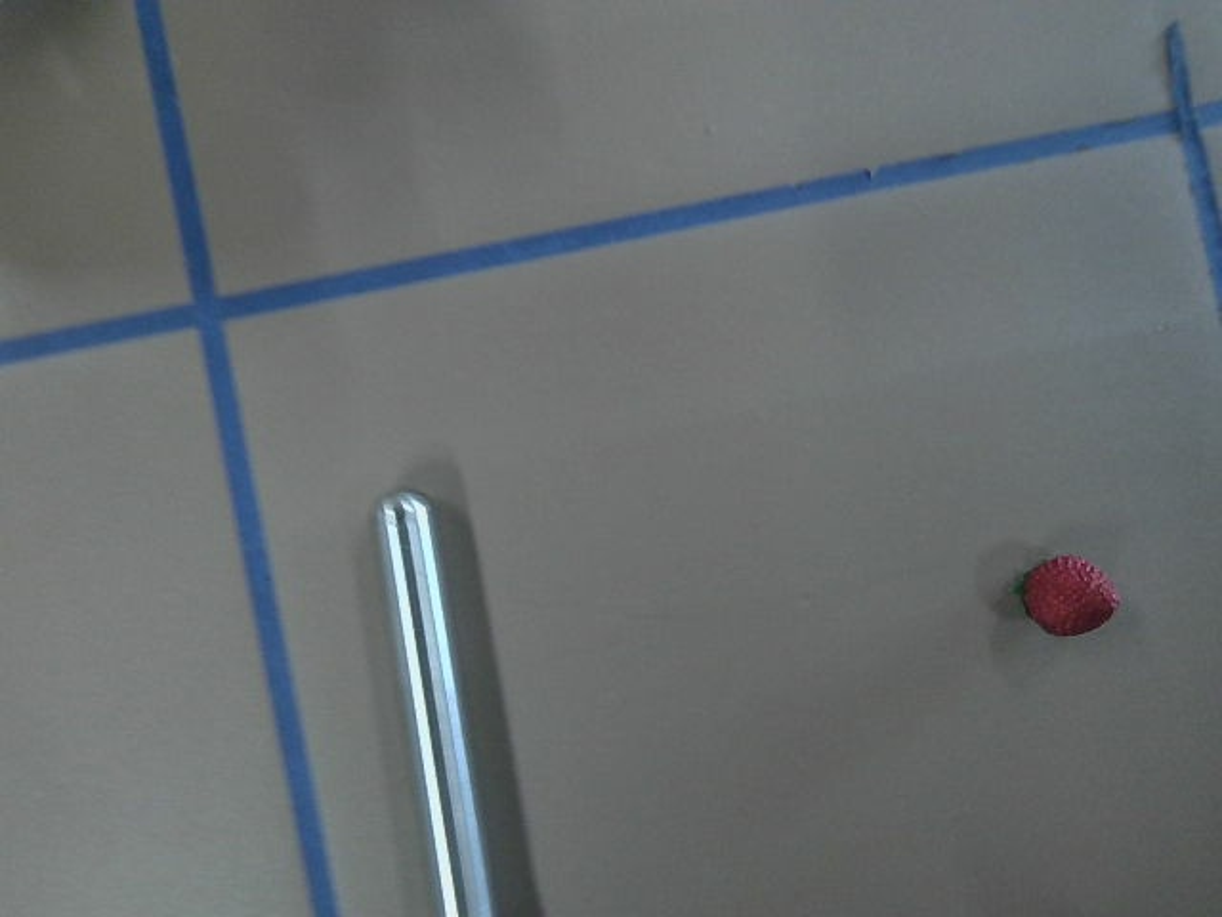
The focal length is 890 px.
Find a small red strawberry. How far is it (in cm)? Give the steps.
Position in the image: (1072, 597)
Edge pixels: (1051, 560), (1087, 632)
Apparent span = √((1087 − 1051)² + (632 − 560)²) = 80 px
True span ≈ 2.9 cm
Distance = focal length × true span / apparent span = 890 × 2.9 / 80 = 32.3 cm
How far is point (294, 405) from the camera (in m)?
0.34
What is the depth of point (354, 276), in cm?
34.5
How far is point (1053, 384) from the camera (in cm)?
35.6
